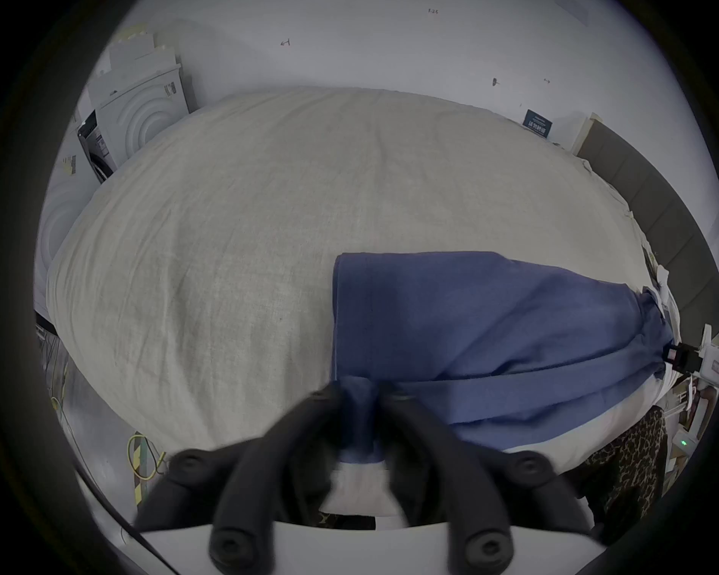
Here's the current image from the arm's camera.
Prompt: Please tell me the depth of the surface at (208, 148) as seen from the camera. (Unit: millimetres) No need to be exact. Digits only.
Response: 286

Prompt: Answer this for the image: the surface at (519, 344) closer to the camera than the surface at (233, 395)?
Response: No.

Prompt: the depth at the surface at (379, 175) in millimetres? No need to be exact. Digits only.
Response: 230

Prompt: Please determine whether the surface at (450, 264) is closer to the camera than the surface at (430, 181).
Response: Yes.

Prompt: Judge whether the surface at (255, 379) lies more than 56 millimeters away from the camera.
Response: Yes.

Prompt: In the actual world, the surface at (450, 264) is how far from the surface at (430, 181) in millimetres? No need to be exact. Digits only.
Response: 123

